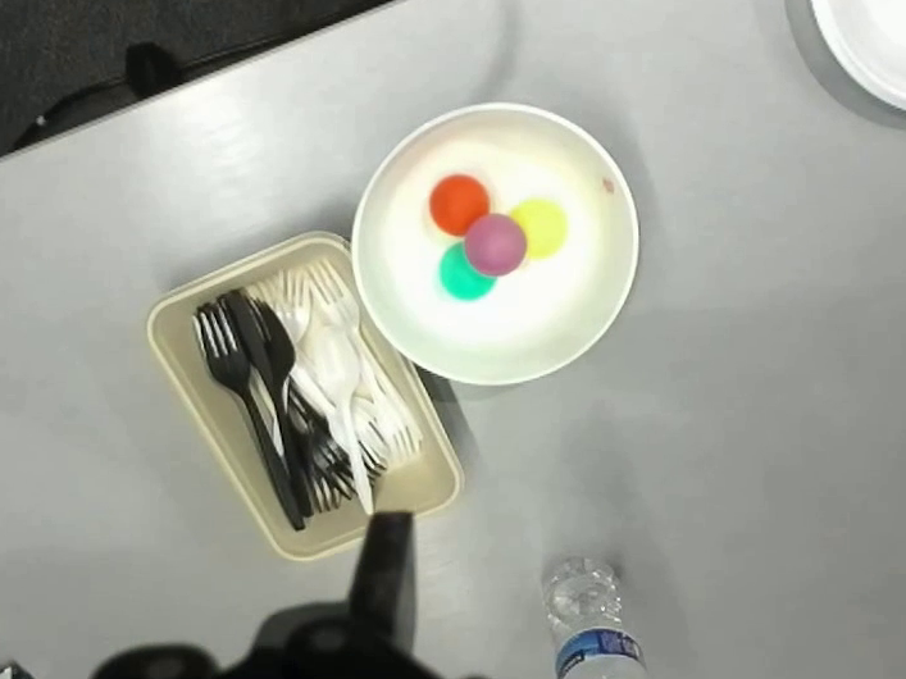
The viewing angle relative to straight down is 20 deg.
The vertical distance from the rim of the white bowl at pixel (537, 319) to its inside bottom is 60 mm.
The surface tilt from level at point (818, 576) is 0 deg.
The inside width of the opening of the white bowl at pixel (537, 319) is 166 mm.
